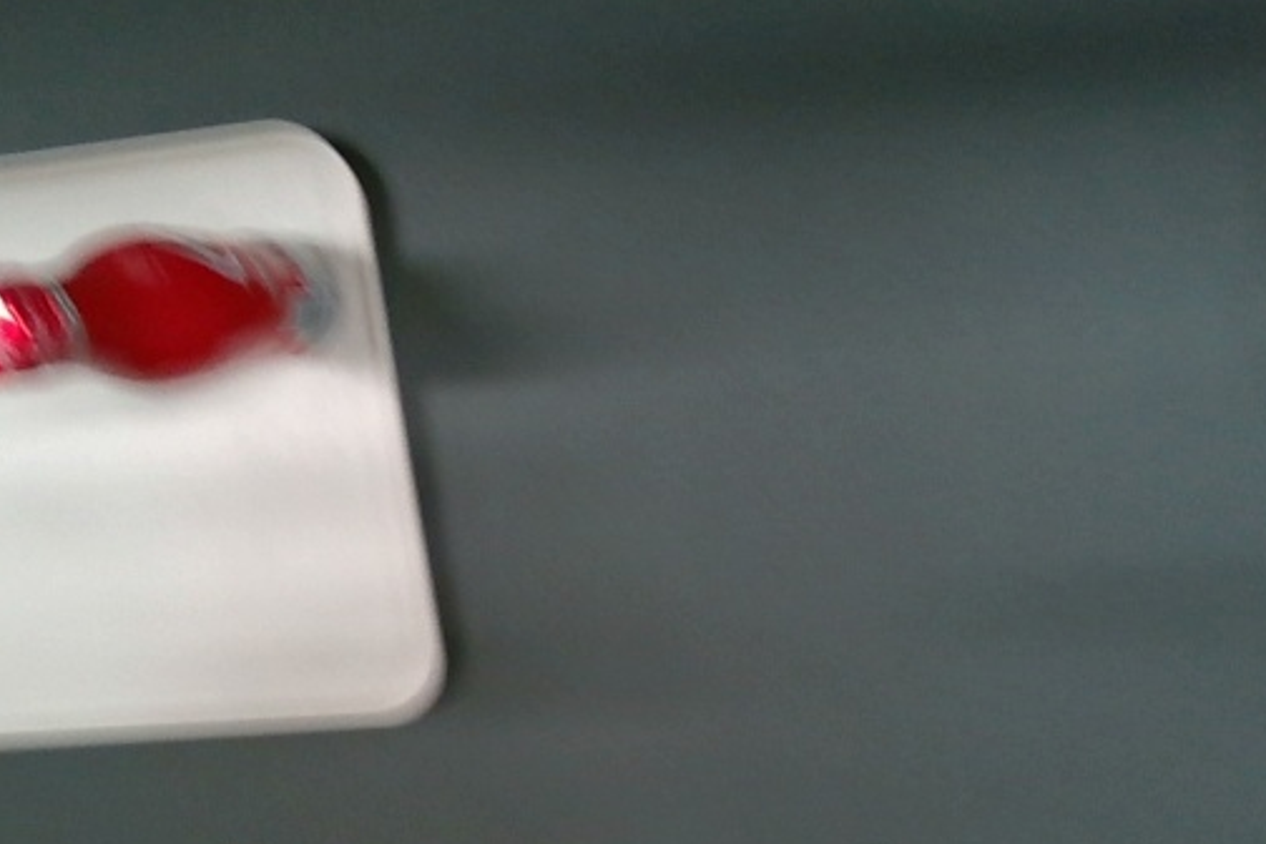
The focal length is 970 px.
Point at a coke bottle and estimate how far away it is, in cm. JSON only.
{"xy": [156, 307], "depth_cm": 29.3}
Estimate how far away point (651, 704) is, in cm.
45.9
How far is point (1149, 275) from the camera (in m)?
0.389
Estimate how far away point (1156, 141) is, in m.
0.375
